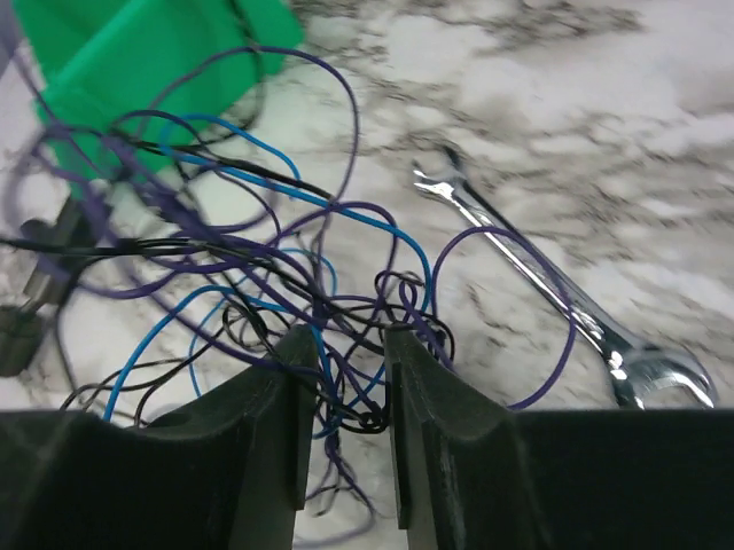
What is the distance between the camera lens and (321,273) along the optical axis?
0.221 meters

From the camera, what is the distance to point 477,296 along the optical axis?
18.6 cm

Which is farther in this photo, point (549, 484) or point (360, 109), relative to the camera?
point (360, 109)

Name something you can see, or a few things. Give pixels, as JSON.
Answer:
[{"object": "cables", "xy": [288, 251]}]

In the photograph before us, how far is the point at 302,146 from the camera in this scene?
25.0cm

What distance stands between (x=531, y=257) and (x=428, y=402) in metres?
0.115

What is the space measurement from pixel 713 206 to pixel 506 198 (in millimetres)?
74

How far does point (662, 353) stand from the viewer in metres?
0.152

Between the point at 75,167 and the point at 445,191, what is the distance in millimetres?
216

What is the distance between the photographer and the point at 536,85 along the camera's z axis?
7.97 inches

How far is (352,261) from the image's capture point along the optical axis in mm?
215

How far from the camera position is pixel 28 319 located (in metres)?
0.284

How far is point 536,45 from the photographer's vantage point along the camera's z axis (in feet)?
0.684

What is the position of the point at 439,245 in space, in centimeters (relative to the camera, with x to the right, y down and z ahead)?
(3.1, -1.4, 19.9)

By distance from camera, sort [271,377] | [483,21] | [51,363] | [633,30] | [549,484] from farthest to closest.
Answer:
1. [51,363]
2. [483,21]
3. [633,30]
4. [271,377]
5. [549,484]

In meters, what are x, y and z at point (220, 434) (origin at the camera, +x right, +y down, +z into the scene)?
(-0.020, 0.021, 0.060)

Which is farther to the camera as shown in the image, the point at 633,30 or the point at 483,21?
the point at 483,21

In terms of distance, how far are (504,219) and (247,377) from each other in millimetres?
133
